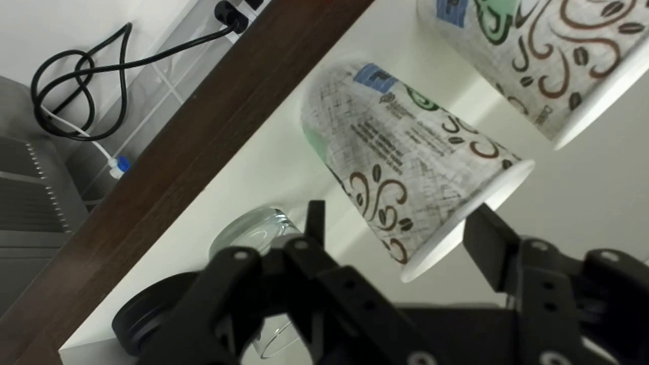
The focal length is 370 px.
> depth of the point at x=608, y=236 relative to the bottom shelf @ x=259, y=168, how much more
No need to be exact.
0.16 m
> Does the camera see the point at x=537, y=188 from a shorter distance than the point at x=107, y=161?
Yep
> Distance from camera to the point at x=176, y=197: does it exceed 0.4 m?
Nope
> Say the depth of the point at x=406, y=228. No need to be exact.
0.17 m
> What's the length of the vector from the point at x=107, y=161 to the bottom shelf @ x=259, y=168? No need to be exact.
0.64 m
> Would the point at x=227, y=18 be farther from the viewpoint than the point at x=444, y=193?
Yep
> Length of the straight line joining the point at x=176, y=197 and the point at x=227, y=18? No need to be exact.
0.50 m
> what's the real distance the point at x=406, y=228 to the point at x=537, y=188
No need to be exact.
0.33 m
